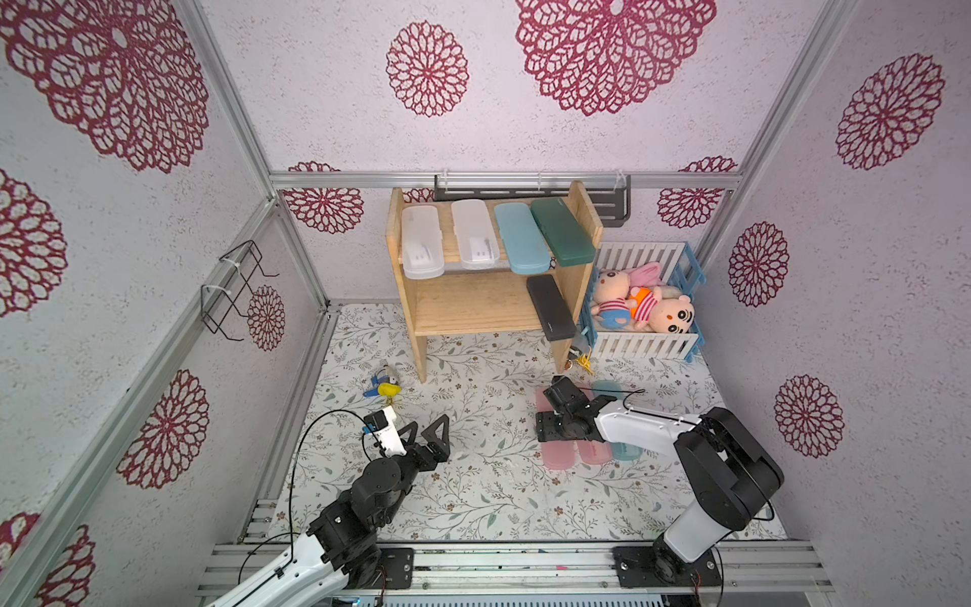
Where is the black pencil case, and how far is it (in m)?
(554, 316), 0.890 m
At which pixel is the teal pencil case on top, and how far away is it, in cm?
(527, 249), 70.8 cm
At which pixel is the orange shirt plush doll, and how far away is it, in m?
(649, 310), 1.052 m
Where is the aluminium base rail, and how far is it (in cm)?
(440, 570), 76.5 cm
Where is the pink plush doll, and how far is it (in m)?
(614, 303), 1.060 m
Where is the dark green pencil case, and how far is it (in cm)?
(570, 246), 72.0 cm
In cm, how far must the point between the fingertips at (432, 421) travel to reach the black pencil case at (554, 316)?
37.0
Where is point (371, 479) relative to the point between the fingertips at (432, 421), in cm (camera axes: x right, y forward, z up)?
-6.4, -20.3, -4.1
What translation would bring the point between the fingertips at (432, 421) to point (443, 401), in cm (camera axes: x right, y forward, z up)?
-0.3, 23.7, -0.1
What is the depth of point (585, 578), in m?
0.747
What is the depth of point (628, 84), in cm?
80.9
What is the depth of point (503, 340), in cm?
114.2
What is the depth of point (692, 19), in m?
0.724
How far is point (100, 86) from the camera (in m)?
0.547
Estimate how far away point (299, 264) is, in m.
1.133
